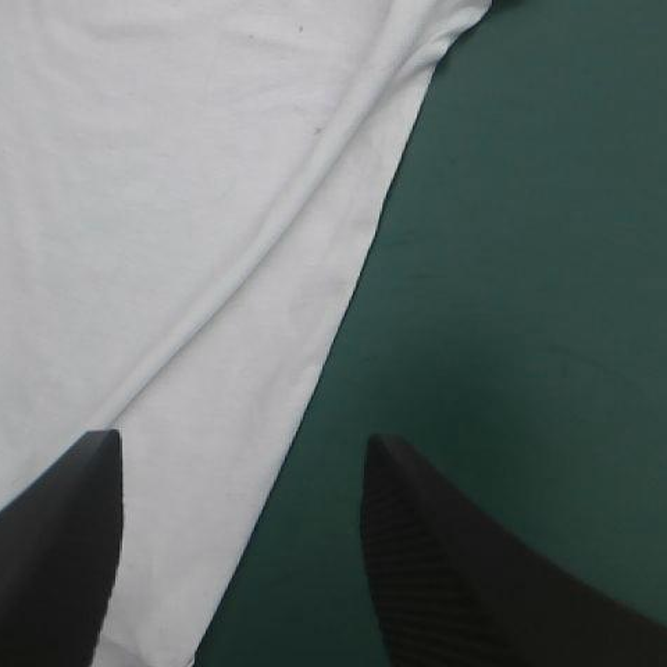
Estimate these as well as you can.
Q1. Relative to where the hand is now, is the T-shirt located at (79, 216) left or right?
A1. left

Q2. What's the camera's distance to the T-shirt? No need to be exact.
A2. around 37 centimeters

